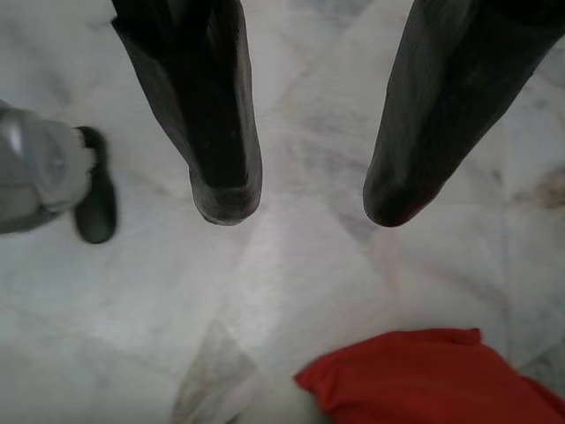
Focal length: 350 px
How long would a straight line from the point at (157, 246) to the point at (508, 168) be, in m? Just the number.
0.814
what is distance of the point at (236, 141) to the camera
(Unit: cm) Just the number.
6.4
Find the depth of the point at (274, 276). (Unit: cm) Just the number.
63.9
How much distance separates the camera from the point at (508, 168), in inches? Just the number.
32.9
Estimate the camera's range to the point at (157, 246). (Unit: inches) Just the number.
23.7
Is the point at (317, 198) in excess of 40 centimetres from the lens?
Yep
